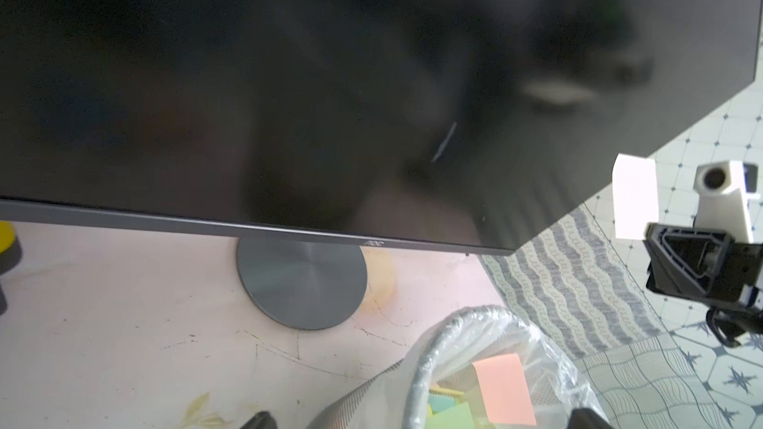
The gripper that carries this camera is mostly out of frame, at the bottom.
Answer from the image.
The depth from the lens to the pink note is 320mm.
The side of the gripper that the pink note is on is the right.
